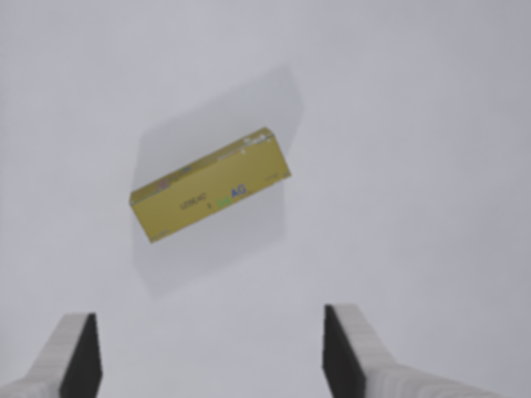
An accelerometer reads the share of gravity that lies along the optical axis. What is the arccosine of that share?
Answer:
Roughly 18 deg
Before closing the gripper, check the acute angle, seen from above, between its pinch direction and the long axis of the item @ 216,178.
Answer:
Roughly 24 deg
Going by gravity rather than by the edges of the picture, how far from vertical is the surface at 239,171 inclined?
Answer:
Roughly 90 deg
